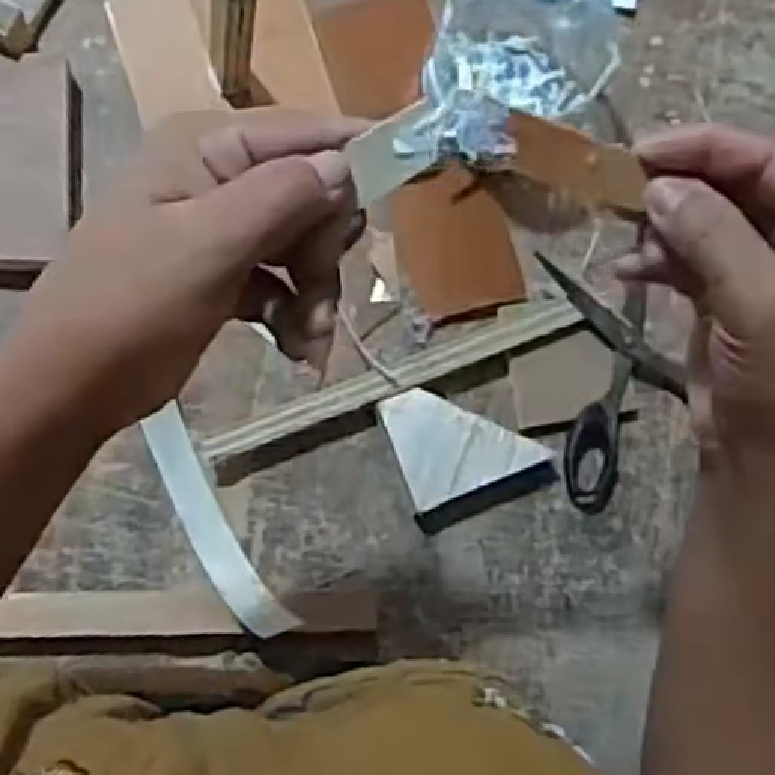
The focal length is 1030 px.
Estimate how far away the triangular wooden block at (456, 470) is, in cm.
54.4
